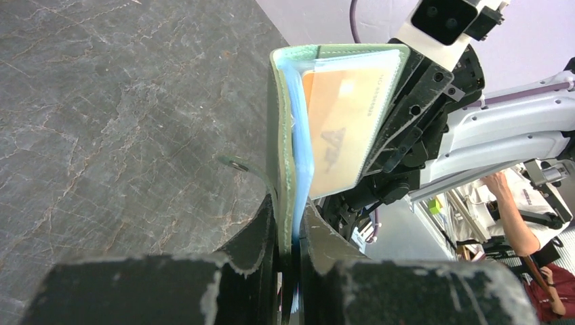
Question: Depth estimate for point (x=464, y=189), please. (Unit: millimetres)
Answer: 1372 millimetres

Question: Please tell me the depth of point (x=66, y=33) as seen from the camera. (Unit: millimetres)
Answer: 282 millimetres

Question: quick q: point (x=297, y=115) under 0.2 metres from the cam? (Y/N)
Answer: Y

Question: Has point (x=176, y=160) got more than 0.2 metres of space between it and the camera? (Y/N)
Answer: Y

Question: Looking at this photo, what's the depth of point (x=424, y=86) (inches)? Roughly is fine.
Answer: 9 inches

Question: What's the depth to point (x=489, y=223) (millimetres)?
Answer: 1292 millimetres

